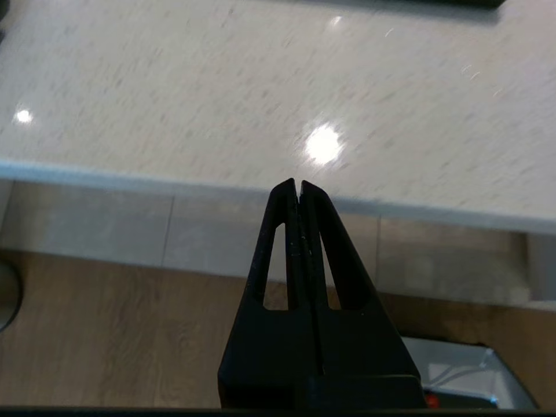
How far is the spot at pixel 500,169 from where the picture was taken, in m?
Around 0.239 meters.

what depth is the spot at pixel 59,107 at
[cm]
Maybe 25.0 centimeters.

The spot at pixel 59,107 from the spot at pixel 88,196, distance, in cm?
Somewhere around 100.1 centimeters.

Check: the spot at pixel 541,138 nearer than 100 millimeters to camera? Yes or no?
no

